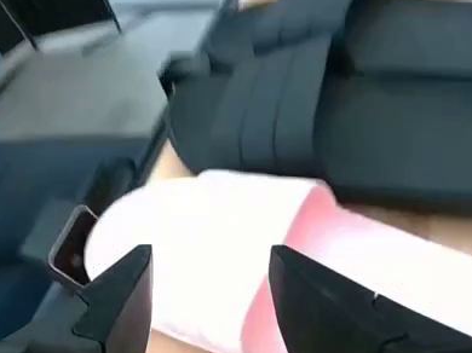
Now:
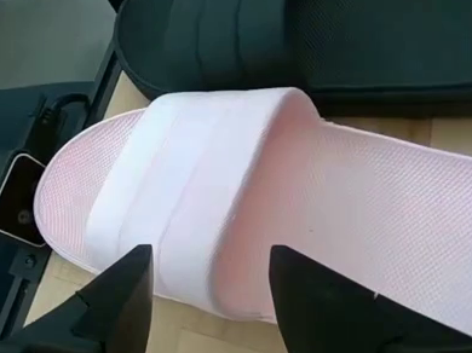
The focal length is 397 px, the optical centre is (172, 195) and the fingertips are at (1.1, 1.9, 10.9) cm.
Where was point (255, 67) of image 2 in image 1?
[287, 157]
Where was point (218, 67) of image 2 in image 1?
[255, 153]
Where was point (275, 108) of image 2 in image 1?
[302, 195]
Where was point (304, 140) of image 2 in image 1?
[323, 222]
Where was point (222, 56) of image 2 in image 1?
[259, 145]
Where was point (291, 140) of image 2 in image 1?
[312, 222]
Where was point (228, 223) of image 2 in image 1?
[262, 286]
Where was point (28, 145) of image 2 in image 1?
[87, 199]
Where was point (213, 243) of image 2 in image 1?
[249, 303]
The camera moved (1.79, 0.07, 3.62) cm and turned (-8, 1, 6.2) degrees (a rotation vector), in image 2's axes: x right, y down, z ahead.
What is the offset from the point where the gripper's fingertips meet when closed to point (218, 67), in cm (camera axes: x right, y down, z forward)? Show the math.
Match in image 1: (255, 153)
Lens distortion: small
Without the rotation = (255, 153) rotated by (8, -1, -6.2) degrees = (242, 87)
Parallax in x = 242 - 218 = 24 px
Pixels from centre = 242 - 172 = 70 px
Depth = (focal length · move right - pixels from centre · move ahead) / parallax = (397 · 1.79 - 70 · 3.62) / 24 = (710.63 - 253.4) / 24 = 457.23 / 24 = 19.1 cm
Right of the camera = (x - centre x) · depth / focal length = (218 - 172) · 19.1 / 397 = 2.2 cm
Down from the camera = (y - centre y) · depth / focal length = (67 - 195) · 19.1 / 397 = -6.2 cm
Offset = (right, down, depth) - fingertips = (2.2, -6.2, 19.1) - (1.1, 1.9, 10.9) = (1.1, -8.1, 8.2) cm
Between the fingers? no
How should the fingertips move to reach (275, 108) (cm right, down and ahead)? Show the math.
Match in image 1: (302, 195)
Lens distortion: small
Without the rotation = (302, 195) rotated by (8, -1, -6.2) degrees = (292, 126)
Parallax in y = 126 - 108 = 18 px
Pixels from centre = 126 - 195 = -69 px
Depth = (focal length · move down - pixels from centre · move ahead) / parallax = (397 · 0.07 - (-69) · 3.62) / 18 = (27.79 - (-249.78)) / 18 = 277.57 / 18 = 15.4 cm
Right of the camera = (x - centre x) · depth / focal length = (275 - 172) · 15.4 / 397 = 4.0 cm
Down from the camera = (y - centre y) · depth / focal length = (108 - 195) · 15.4 / 397 = -3.4 cm
Offset = (right, down, depth) - fingertips = (4.0, -3.4, 15.4) - (1.1, 1.9, 10.9) = (2.9, -5.3, 4.5) cm
Between the fingers? no
